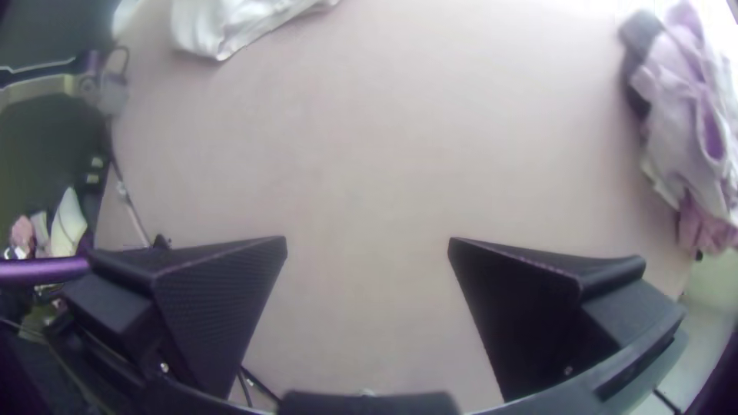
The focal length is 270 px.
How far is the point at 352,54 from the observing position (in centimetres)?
23.6

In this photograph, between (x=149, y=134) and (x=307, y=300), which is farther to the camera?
(x=149, y=134)

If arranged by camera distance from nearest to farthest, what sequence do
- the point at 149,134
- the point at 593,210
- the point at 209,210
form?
the point at 593,210, the point at 209,210, the point at 149,134

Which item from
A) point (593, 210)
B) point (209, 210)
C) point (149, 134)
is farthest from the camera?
point (149, 134)

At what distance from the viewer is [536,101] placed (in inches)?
7.83

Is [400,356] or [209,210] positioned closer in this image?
[400,356]

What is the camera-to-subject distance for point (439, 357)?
0.649 ft

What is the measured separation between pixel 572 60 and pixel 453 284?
25.2 centimetres

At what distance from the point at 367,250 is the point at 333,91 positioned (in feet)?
0.48

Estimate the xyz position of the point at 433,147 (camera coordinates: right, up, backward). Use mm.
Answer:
(53, 24, -215)

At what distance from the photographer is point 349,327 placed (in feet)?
0.71

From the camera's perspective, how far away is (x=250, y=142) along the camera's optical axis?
25.0 cm

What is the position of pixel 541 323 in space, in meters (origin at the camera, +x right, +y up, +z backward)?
(0.043, -0.037, -0.048)

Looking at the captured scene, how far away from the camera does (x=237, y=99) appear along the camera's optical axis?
0.849ft

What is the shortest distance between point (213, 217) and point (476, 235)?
267 millimetres

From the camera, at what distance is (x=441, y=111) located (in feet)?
0.71

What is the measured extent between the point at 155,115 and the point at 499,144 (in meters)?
0.45

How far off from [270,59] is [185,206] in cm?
20.2

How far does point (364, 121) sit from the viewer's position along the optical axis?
0.23 metres

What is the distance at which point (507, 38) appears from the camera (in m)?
0.21

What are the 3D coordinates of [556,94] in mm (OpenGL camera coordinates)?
(176, 78, -195)

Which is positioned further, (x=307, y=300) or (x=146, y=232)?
(x=146, y=232)

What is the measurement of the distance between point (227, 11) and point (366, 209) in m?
0.31
